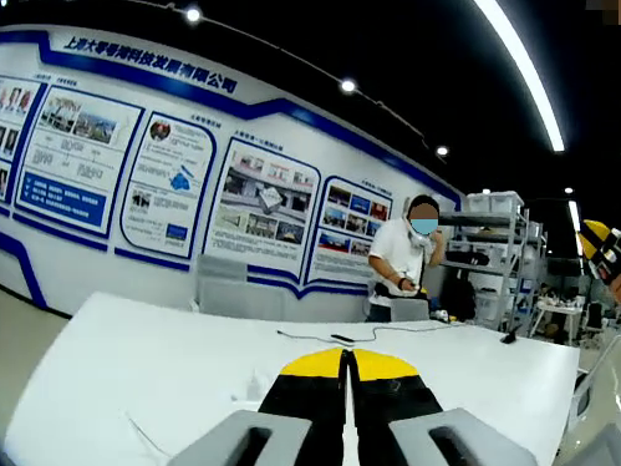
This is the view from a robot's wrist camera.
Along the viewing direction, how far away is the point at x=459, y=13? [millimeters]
about 1199 mm

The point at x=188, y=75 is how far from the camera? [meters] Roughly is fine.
about 1.88 m

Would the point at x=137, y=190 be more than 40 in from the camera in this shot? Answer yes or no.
yes

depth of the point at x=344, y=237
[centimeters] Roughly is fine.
about 278 cm

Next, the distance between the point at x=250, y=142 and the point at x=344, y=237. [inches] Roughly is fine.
about 53 in

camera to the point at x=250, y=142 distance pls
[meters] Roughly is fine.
about 2.23 m

